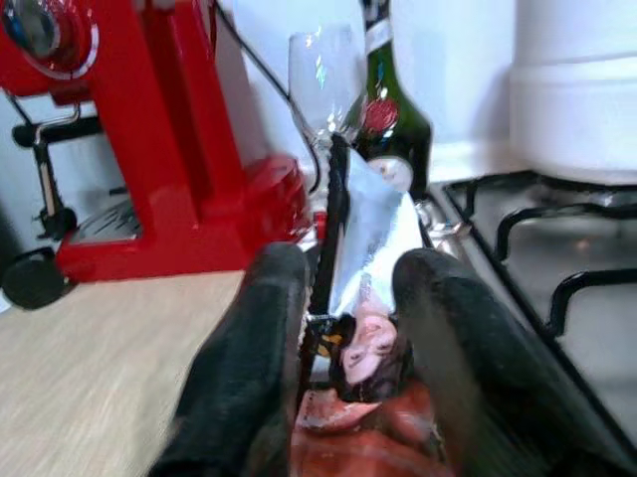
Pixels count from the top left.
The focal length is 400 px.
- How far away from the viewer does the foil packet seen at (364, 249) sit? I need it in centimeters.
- about 16cm
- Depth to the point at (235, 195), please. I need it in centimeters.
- about 37cm
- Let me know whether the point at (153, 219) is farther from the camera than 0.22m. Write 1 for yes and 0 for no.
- 1
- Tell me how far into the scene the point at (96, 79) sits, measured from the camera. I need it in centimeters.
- about 33cm
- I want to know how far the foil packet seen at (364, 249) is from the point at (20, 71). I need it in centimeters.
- about 34cm
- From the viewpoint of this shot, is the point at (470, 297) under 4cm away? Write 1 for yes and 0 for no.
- 0
